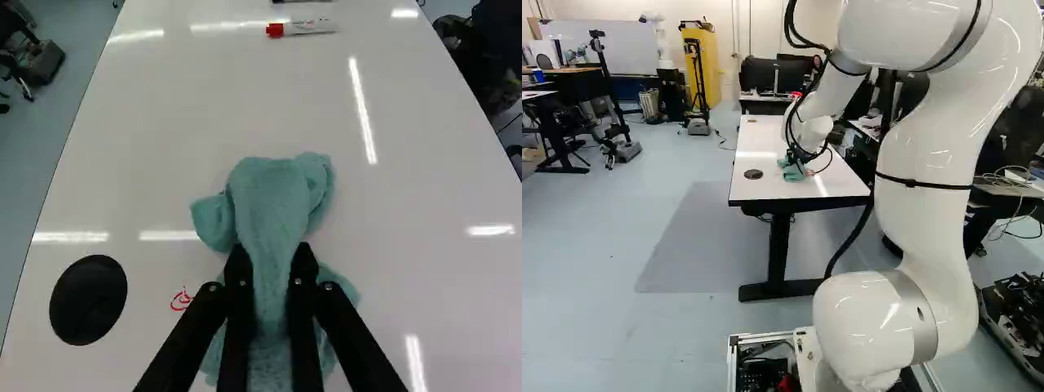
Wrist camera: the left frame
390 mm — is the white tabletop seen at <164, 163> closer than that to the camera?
Yes
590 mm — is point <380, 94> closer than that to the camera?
Yes
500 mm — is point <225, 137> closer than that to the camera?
Yes
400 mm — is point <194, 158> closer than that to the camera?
Yes
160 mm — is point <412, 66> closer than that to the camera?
No
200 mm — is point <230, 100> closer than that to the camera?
No
